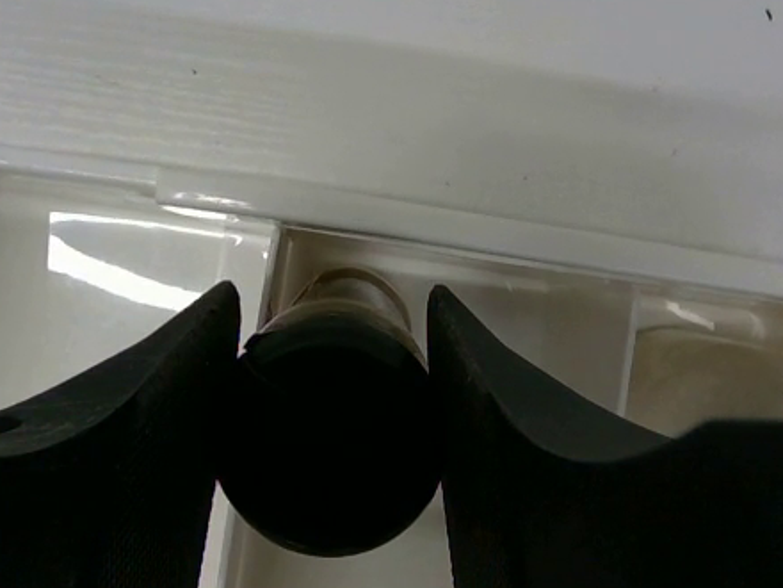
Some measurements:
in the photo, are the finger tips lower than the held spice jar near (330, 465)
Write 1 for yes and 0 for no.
0

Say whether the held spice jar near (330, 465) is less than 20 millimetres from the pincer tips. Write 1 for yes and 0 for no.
0

